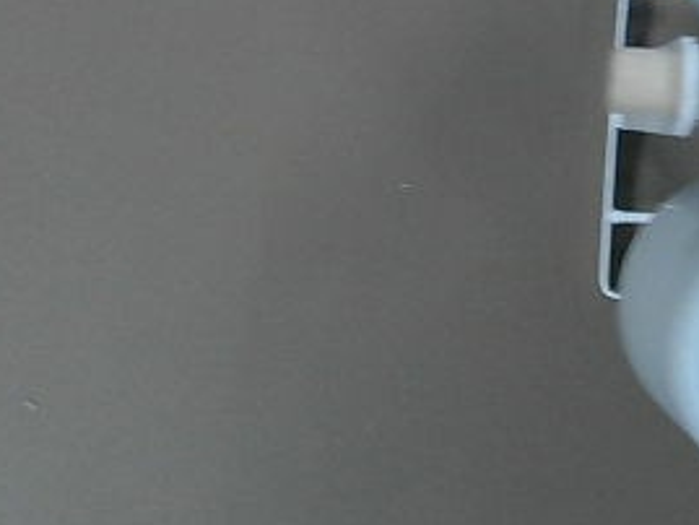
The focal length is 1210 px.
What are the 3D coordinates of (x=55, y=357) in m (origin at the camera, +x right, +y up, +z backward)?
(-0.100, -0.032, -0.434)

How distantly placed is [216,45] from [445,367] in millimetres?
135

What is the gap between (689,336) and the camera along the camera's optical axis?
0.272 metres

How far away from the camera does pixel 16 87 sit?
426 mm

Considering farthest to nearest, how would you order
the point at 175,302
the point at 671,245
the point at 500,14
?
the point at 175,302, the point at 500,14, the point at 671,245

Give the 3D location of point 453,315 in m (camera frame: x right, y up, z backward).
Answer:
(0.035, -0.018, -0.412)

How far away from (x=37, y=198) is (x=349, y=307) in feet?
0.375

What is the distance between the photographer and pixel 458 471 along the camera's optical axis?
417 millimetres

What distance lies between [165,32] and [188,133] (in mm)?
36

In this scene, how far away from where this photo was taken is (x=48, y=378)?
0.435 meters

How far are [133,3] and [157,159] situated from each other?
2.13 inches

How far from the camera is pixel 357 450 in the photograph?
42.2 cm

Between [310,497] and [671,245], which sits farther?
[310,497]

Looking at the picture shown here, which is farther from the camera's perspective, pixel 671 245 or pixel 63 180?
pixel 63 180

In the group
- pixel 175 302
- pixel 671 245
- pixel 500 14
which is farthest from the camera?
pixel 175 302

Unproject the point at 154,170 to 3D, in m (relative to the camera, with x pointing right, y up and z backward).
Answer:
(-0.066, 0.032, -0.422)

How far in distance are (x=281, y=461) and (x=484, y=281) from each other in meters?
0.093

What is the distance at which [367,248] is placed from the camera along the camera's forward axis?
0.414m

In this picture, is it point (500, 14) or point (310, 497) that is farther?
point (310, 497)

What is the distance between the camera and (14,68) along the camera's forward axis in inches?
16.75

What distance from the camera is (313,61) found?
1.344ft

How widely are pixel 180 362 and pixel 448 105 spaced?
0.418ft

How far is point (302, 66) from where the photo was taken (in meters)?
0.410
